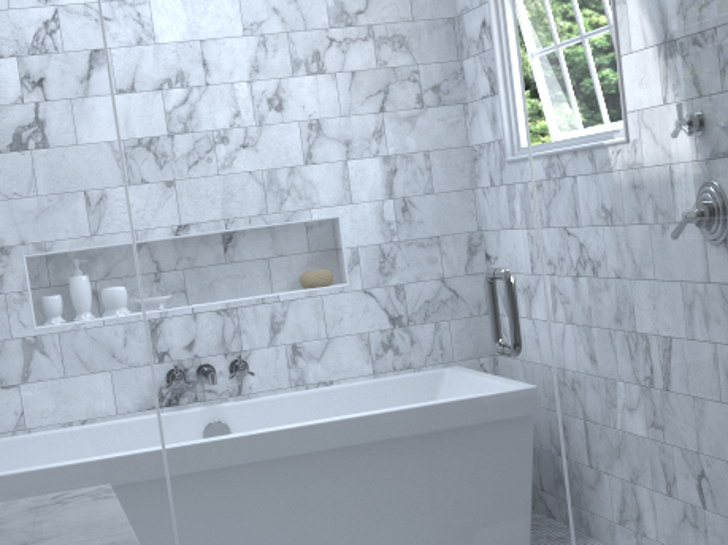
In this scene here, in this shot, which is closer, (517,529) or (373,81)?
(517,529)

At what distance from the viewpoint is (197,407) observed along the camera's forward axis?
21.5 ft

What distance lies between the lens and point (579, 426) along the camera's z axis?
20.9ft

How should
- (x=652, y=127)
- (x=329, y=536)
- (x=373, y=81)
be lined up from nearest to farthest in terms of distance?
1. (x=329, y=536)
2. (x=652, y=127)
3. (x=373, y=81)

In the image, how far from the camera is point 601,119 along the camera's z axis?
6.91 m

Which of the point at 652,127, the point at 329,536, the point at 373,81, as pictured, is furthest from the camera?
the point at 373,81

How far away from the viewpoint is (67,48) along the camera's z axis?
725cm

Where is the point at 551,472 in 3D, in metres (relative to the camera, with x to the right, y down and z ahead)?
(0.88, 0.94, 6.55)

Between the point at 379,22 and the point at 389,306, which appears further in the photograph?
the point at 379,22

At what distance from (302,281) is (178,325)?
2.12 feet

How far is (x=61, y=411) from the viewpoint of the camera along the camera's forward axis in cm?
656

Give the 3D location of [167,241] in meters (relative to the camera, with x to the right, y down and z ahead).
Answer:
(-0.97, -0.15, 6.95)

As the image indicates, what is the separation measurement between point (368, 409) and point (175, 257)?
48.0 inches

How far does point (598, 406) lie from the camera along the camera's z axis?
6.25m

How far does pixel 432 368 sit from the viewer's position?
6.87m

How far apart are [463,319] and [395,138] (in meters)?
1.01

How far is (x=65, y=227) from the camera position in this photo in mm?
6867

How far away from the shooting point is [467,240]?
7167mm

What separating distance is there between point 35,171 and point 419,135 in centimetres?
194

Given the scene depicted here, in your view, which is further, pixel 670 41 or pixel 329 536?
pixel 670 41

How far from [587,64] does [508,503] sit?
2.29 meters

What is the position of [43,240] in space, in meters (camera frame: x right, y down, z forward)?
(-1.54, -0.15, 6.84)

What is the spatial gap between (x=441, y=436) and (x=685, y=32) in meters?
2.15
